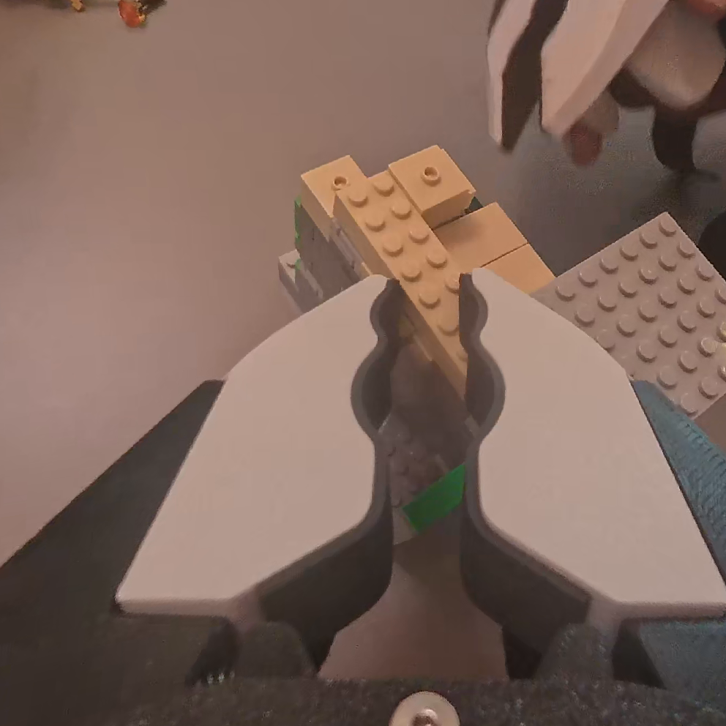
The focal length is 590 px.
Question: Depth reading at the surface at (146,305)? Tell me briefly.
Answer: I'd estimate 23.8cm.

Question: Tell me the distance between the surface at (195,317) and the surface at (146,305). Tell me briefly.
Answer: Close to 1.8cm.

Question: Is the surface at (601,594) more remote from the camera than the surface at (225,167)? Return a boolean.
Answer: false

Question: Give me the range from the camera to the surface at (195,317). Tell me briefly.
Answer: Close to 23.8cm.

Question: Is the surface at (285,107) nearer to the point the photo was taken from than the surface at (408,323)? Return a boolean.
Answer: false

